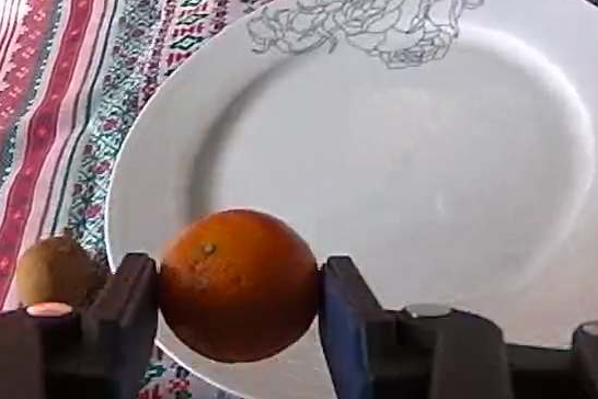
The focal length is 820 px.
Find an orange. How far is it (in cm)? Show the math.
Location: (241, 287)
Opposite edges: (239, 209), (239, 362)
Size in pixels = 362 - 209 = 153 px
Physical size ≈ 2.8 cm
Depth = focal length × physical size / size in pixels = 820 × 2.8 / 153 = 15.0 cm
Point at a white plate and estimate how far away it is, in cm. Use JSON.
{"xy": [472, 134], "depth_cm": 28.6}
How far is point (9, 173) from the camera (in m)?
0.359
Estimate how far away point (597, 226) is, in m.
0.233
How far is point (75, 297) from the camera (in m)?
0.280
